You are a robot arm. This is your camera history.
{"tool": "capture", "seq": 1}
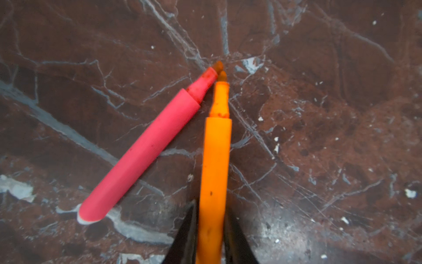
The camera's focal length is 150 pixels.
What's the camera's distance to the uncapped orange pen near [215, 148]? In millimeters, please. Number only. 79
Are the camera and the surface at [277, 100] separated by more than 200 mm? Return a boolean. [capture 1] false
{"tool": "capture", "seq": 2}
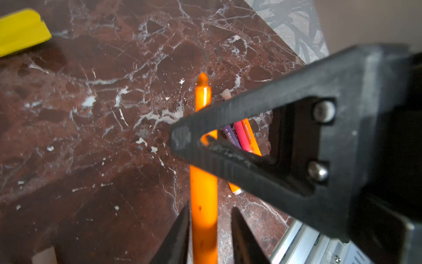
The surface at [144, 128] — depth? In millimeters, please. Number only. 241
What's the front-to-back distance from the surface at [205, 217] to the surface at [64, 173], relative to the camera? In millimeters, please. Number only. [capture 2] 108
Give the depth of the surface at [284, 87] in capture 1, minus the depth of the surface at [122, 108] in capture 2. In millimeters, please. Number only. -149
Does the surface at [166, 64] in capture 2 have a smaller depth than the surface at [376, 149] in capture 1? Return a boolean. false
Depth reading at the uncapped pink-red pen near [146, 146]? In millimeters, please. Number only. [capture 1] 90
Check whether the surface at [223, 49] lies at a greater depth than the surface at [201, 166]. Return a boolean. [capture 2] true
